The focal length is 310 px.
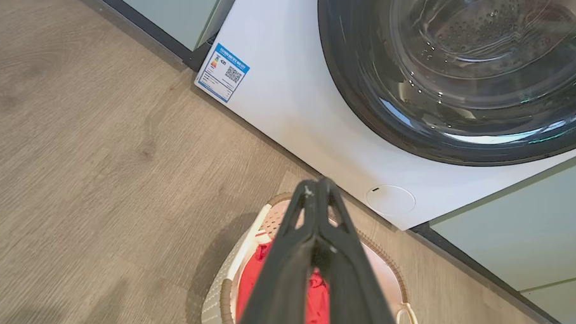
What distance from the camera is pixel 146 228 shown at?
499 millimetres

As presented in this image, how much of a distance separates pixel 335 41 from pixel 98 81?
0.424 metres

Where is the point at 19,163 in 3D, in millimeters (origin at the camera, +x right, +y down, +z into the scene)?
(-366, 2, 456)

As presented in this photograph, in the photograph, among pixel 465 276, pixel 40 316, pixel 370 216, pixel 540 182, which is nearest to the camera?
pixel 40 316

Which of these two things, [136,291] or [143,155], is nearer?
[136,291]

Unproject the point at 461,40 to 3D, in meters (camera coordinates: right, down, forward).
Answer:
(0.259, -0.182, 0.428)

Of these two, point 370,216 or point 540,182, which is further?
point 370,216

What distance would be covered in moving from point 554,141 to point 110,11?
33.54 inches

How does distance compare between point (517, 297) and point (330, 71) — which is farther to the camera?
point (517, 297)

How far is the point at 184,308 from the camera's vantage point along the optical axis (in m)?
0.472

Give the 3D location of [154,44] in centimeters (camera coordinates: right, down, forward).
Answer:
(-28.0, -25.0, 67.6)

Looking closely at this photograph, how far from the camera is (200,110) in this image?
0.656 meters

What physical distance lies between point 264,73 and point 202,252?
0.321 metres

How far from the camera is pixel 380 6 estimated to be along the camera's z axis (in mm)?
414

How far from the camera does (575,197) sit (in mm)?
549

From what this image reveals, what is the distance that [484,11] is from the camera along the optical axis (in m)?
0.392

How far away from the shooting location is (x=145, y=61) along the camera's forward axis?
2.113ft

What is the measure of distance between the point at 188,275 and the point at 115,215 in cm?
13.8

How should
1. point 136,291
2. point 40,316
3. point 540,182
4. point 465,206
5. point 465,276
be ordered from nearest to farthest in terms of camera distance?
point 40,316, point 136,291, point 540,182, point 465,206, point 465,276

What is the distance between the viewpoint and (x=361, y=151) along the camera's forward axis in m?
0.617

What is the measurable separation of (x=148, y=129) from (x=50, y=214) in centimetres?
19.7

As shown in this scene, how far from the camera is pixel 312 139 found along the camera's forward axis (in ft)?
2.100

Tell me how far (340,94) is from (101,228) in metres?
0.404
